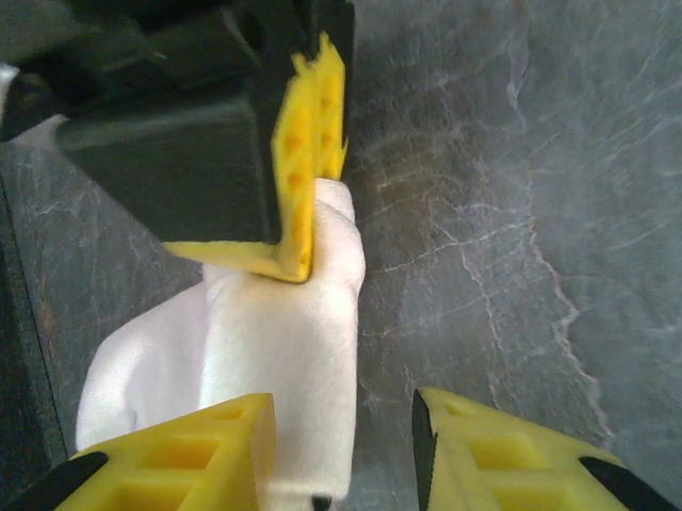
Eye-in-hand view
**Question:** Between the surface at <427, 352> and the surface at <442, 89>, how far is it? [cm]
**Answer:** It's about 7.9cm.

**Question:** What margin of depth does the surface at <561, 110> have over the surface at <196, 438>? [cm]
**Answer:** Around 3.8cm deeper.

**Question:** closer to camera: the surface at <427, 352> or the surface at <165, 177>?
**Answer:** The surface at <165, 177> sits closer.

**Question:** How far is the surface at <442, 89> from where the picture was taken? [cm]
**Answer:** About 12.6cm.

